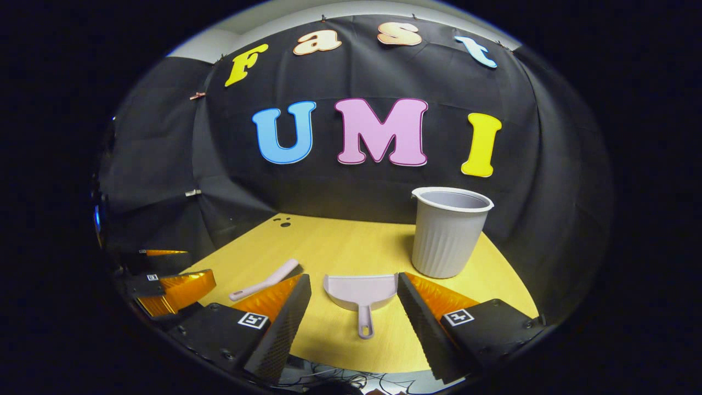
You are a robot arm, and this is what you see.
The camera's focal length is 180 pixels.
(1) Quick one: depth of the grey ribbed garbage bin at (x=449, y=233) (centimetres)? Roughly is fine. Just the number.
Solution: 34
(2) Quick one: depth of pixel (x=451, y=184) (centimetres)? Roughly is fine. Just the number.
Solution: 57
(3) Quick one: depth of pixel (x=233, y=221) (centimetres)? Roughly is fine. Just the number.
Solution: 75
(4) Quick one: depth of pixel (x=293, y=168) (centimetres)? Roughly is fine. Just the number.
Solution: 69
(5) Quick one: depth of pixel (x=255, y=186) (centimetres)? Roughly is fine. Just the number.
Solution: 77
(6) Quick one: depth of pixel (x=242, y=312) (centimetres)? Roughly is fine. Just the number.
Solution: 6
